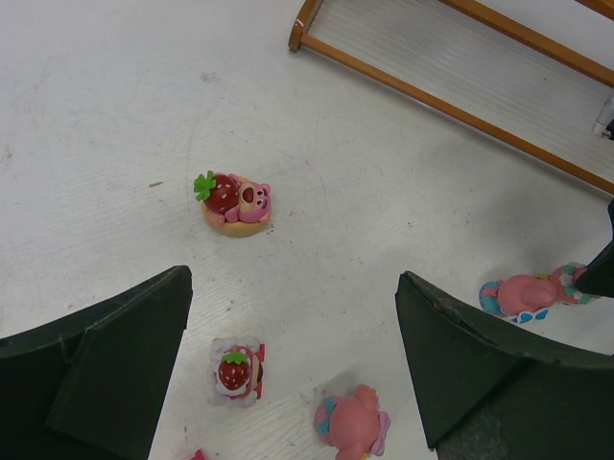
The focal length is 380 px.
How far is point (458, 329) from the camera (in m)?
0.09
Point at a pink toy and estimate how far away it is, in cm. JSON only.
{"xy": [350, 424], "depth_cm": 27.0}
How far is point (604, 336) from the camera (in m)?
0.40
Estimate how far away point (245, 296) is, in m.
0.33
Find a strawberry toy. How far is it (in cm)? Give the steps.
Location: (216, 189)
Edges: (198, 175), (234, 206)
Size in pixels = sqrt((234 - 198)^2 + (206 - 175)^2) = 48 px
Real size ≈ 3.7 cm
Distance = focal length * real size / size in pixels = 380 * 3.7 / 48 = 29.3 cm
